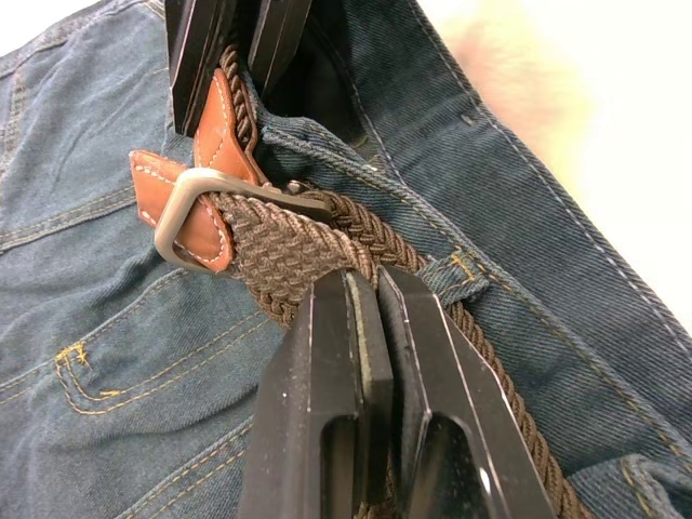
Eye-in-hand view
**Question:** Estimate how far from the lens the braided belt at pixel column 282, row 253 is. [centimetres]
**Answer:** 10.2

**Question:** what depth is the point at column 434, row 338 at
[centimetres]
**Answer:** 6.7

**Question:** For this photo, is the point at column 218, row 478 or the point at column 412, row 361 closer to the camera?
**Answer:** point at column 412, row 361

